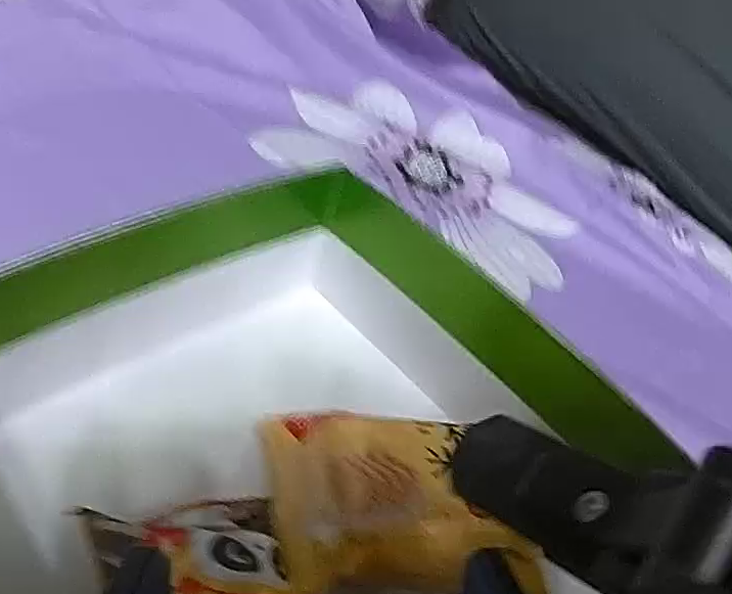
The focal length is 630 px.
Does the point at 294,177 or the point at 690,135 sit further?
the point at 690,135

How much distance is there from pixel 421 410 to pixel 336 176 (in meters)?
0.108

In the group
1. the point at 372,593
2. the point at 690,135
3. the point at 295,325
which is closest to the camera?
the point at 372,593

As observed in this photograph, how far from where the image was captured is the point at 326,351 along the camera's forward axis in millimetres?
283

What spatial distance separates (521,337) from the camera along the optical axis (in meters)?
0.228

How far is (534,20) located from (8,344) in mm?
679

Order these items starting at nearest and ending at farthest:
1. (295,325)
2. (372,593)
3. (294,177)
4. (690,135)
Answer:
(372,593) → (294,177) → (295,325) → (690,135)

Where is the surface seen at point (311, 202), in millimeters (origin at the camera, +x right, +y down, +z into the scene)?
(-23, -41, 269)

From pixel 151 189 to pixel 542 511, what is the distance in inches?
12.29

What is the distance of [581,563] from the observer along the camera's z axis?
8.5 cm

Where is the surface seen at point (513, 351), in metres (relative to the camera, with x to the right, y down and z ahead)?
(0.056, 0.019, 0.233)

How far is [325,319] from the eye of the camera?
0.977 ft

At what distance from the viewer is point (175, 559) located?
15.3cm

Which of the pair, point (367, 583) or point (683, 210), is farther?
point (683, 210)

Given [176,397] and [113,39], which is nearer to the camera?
[176,397]

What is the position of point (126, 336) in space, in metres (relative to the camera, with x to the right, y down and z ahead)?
(-0.095, 0.014, 0.236)

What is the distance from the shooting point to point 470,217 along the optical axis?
0.423 metres

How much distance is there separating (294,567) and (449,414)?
122 mm

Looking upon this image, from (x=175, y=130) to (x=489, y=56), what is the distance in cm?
44.8

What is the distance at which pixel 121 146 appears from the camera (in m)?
0.371

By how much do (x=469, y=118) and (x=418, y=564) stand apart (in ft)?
1.408

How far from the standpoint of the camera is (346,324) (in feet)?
0.981

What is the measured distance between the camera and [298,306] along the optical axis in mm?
299
